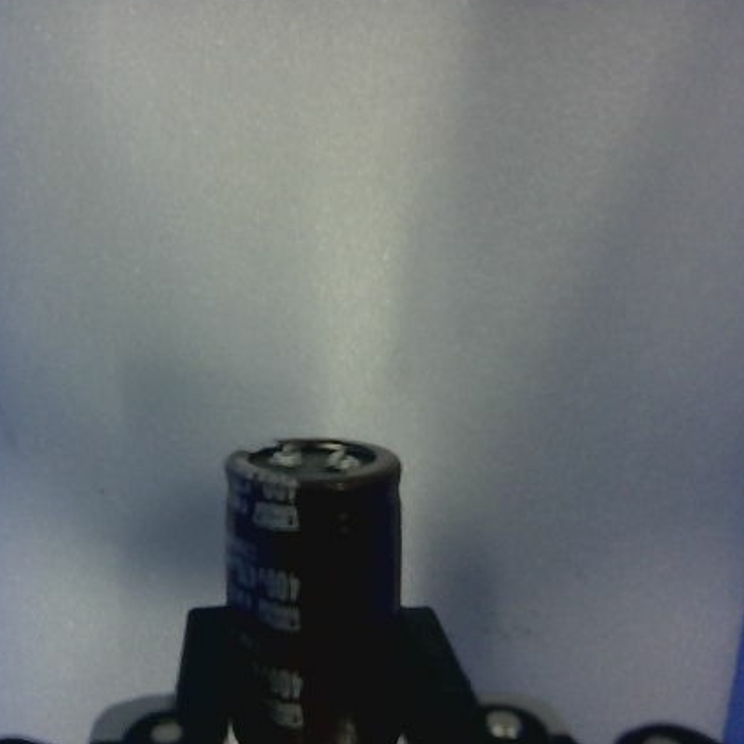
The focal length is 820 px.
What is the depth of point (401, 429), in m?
0.177
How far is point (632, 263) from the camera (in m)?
0.166
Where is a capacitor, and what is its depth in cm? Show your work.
Pixel: (312, 513)
Edges: (230, 609), (397, 609)
Size in the image = 397 − 230 = 167 px
Real size ≈ 2.8 cm
Depth = focal length × real size ÷ size in the image = 820 × 2.8 ÷ 167 = 13.7 cm
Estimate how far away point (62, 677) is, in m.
0.194
